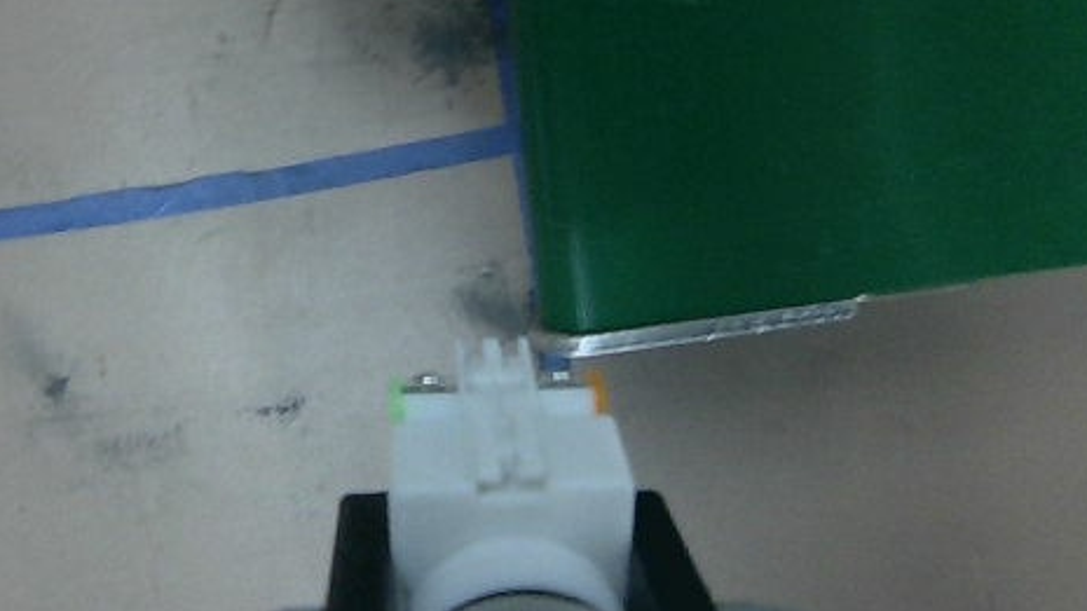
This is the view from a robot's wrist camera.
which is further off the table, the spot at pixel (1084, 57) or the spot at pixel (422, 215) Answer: The spot at pixel (1084, 57)
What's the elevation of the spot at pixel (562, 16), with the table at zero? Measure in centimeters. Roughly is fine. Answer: Approximately 7 cm
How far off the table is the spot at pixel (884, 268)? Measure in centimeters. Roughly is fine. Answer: Approximately 7 cm
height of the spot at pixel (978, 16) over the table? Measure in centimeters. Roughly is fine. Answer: Approximately 7 cm
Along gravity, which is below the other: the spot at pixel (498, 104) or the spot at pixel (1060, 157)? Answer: The spot at pixel (498, 104)
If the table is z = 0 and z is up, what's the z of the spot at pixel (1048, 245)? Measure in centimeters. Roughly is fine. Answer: Approximately 7 cm
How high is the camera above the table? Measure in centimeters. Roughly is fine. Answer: Approximately 33 cm
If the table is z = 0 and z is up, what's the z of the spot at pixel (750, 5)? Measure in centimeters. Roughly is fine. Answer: Approximately 7 cm
